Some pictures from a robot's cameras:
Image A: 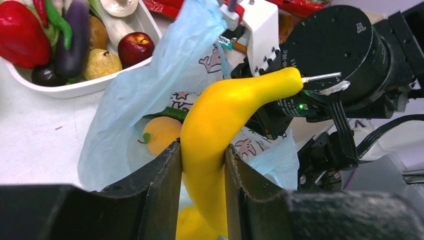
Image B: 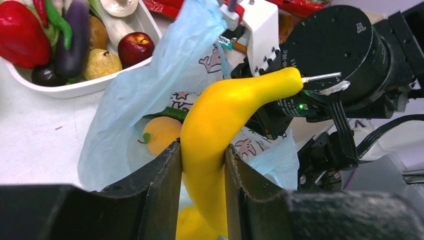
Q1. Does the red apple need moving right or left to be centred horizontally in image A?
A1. Right

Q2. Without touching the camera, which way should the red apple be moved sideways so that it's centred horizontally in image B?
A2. Right

